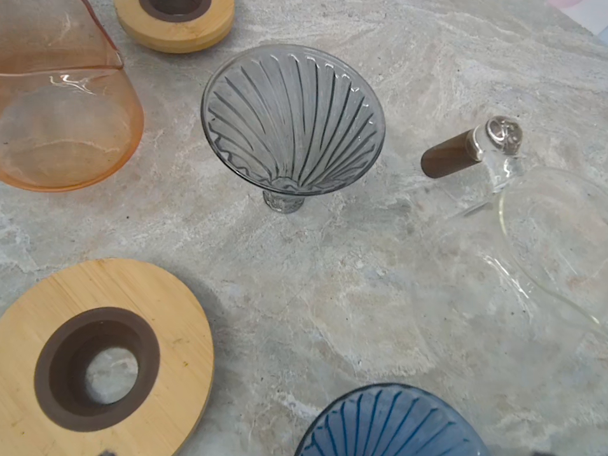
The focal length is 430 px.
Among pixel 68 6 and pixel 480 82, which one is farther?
pixel 480 82

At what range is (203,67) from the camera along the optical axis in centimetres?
38.2

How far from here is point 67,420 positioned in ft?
0.725

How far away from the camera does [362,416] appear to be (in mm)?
201

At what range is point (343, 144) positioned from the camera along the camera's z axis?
28.6 centimetres

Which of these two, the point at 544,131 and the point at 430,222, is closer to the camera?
the point at 430,222

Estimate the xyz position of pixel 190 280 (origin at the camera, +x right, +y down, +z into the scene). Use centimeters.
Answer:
(-7.5, 3.3, 29.0)

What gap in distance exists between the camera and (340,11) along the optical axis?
43.9 centimetres

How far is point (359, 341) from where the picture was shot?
283 millimetres

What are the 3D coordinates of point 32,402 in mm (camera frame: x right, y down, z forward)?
(-136, 83, 223)

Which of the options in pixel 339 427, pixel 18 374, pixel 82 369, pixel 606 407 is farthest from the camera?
pixel 606 407

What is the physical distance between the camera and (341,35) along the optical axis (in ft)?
1.387

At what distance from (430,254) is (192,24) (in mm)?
263

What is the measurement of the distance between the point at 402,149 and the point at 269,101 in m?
0.132

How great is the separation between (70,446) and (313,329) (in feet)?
0.470

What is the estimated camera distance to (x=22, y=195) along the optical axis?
30.5 cm

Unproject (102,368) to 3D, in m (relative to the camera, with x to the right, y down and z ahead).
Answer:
(-0.117, 0.077, 0.256)

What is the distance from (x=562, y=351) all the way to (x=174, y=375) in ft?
0.858

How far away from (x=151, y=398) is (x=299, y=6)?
1.204ft

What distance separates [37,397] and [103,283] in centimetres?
6.2

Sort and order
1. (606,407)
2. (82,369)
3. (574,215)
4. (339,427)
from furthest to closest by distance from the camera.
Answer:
(574,215) > (606,407) > (82,369) > (339,427)

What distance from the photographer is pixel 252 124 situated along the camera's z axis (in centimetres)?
28.8

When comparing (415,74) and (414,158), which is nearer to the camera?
(414,158)
